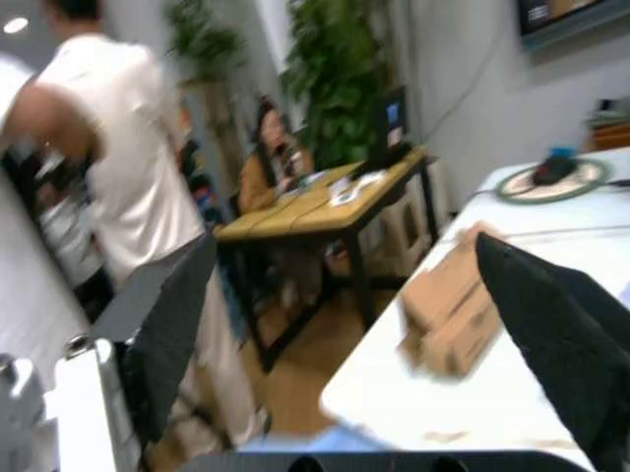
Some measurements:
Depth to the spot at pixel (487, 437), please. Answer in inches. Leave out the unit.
12.3
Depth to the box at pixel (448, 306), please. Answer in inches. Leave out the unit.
16.5
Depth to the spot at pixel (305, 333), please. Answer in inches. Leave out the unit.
87.2
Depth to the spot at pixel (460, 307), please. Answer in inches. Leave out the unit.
16.6
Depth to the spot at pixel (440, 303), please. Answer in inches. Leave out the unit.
16.6
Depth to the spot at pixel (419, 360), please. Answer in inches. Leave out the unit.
16.7
